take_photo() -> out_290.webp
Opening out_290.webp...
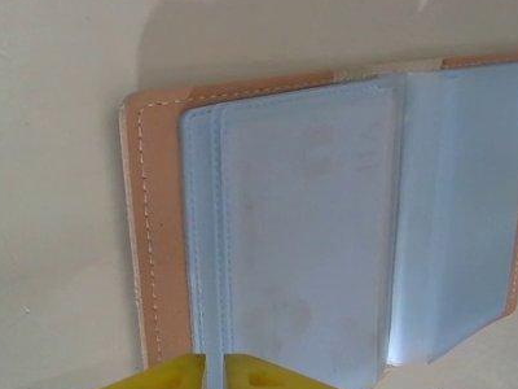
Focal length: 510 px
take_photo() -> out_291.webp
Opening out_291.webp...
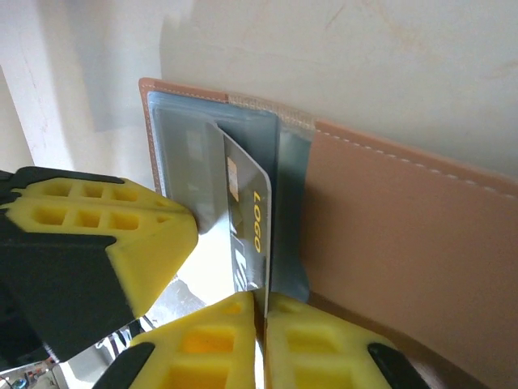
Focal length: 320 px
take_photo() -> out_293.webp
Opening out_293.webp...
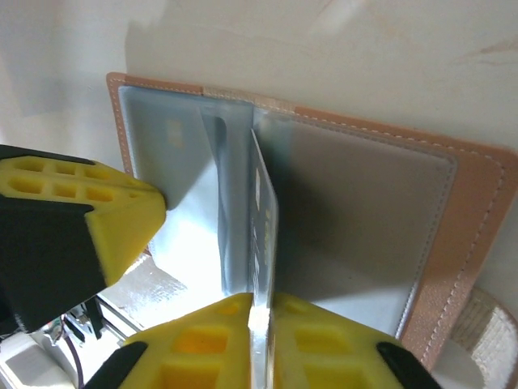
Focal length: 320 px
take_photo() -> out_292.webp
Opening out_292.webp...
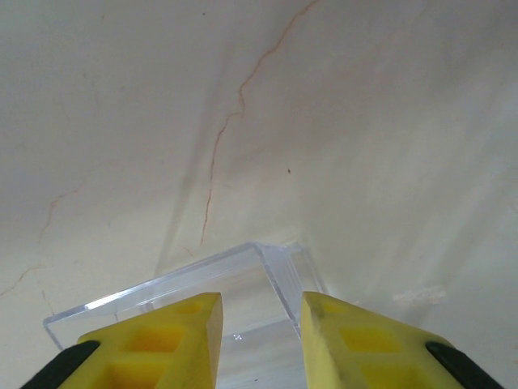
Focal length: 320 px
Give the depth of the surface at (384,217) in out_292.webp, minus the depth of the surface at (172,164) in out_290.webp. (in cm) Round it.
4 cm
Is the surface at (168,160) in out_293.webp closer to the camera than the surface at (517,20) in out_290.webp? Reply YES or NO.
YES
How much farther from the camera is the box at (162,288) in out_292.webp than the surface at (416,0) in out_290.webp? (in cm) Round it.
4 cm
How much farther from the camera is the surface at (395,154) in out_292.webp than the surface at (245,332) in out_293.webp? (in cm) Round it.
8 cm
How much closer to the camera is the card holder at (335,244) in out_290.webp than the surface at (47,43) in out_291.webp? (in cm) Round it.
12 cm
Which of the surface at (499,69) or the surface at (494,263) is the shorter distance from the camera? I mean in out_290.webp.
The surface at (499,69)
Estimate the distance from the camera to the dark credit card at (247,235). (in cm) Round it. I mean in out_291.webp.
10 cm
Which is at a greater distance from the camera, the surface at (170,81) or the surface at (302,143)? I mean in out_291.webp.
The surface at (170,81)
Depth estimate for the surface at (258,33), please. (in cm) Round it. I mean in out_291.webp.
9 cm
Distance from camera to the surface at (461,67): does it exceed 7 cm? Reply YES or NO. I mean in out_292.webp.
YES
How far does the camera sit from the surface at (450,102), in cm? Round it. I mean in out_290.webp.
15 cm
